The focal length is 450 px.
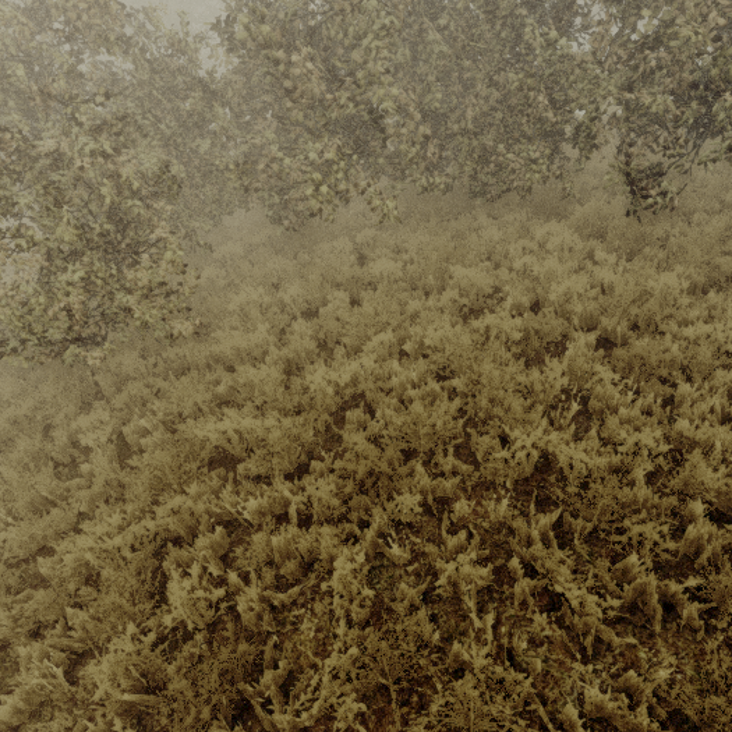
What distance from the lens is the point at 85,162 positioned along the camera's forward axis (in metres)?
5.06

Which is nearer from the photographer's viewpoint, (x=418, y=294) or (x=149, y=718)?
(x=149, y=718)

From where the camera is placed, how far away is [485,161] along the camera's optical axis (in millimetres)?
8903

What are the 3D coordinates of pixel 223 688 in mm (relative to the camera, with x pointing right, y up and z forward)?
(-1005, -2271, 3297)

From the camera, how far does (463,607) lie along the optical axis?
376cm

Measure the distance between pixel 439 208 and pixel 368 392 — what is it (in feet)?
18.3

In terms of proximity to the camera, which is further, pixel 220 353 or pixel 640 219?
pixel 640 219

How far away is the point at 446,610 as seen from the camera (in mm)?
3765

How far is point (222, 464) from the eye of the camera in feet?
17.7

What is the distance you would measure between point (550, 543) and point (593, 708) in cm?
117

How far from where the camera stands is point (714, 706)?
2686mm

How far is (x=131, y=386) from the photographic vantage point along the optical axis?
6.04m

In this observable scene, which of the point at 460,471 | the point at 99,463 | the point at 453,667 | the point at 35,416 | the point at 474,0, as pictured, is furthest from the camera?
the point at 474,0

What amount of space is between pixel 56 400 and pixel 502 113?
8.76 m

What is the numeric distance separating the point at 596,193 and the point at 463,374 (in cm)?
591

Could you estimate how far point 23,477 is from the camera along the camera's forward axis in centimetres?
547

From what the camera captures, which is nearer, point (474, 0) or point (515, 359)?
point (515, 359)

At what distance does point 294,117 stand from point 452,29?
10.2ft

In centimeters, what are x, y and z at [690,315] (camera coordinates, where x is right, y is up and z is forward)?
(414, 65, 560)

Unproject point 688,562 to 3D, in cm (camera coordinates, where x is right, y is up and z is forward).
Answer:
(265, -161, 371)

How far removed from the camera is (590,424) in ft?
16.2

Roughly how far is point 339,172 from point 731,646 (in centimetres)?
710

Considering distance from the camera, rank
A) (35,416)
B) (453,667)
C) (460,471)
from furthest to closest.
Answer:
(35,416) > (460,471) > (453,667)
